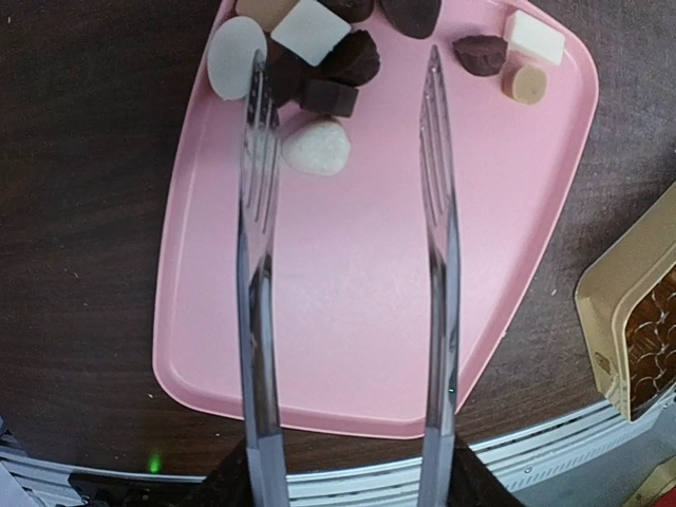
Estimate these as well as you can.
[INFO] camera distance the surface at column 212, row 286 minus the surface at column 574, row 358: -76 mm
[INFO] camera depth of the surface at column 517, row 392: 273 mm
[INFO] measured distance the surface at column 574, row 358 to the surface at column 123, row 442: 406 mm
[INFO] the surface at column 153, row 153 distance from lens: 165 mm
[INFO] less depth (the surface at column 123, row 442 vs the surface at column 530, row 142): the surface at column 530, row 142
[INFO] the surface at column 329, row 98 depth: 148 mm
